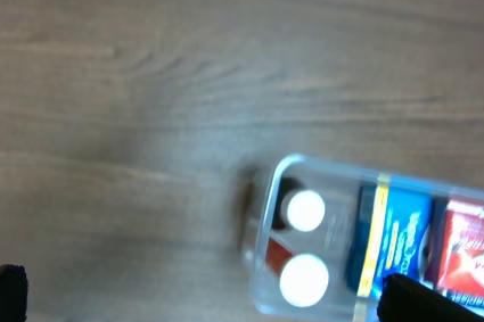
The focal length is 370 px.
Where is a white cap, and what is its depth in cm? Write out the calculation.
Location: (305, 274)
Endpoints: (304, 254), (304, 306)
Span in pixels = 306 - 254 = 52 px
Physical span ≈ 3.7 cm
Depth = focal length · physical span / span in pixels = 370 · 3.7 / 52 = 26.3 cm
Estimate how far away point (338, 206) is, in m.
0.407
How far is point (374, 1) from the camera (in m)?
0.418
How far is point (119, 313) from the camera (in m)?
0.381
